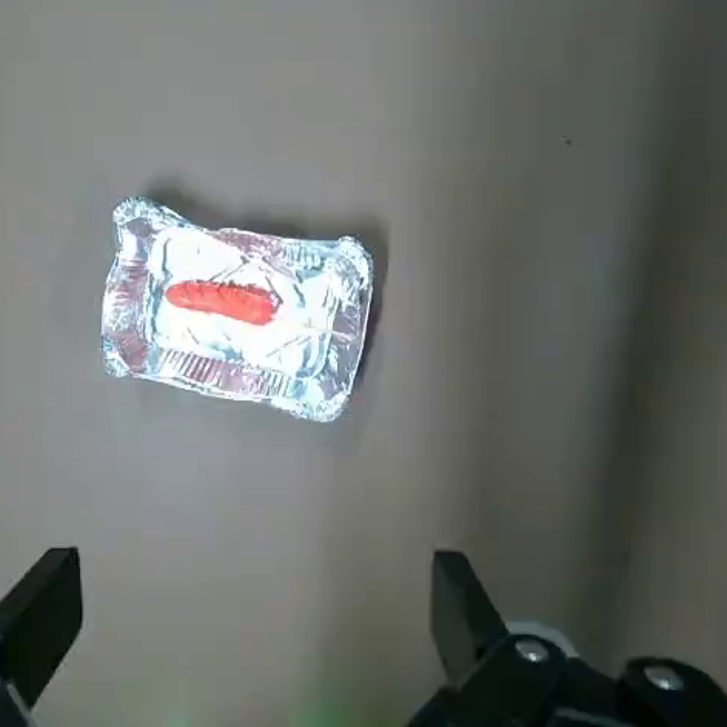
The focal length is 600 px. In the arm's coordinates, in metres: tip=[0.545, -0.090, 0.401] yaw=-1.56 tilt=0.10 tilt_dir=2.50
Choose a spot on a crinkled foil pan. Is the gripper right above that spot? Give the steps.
Crinkled foil pan: pixel (339, 347)
Spot straight below the gripper: (316, 334)
Error right in the picture ~ 0.021 m
Error up in the picture ~ -0.010 m
Picture right, in the arm's axes = (cos(yaw), sin(yaw)) = (cos(-1.56), sin(-1.56)) = (0.011, -1.000)
Picture up, in the arm's axes = (-sin(yaw), cos(yaw)) = (1.000, 0.011)
Move = error right * picture right + error up * picture up = 0.021 * (0.011, -1.000) + (-0.010) * (1.000, 0.011) = (-0.010, -0.021) m
Goal = tip + move = (0.545, -0.090) + (-0.010, -0.021) = (0.535, -0.111) m
Length of the move = sqrt((-0.010)**2 + (-0.021)**2) = 0.023 m
Lined up (within 0.02 m)? 0.023 >= 0.02, so no
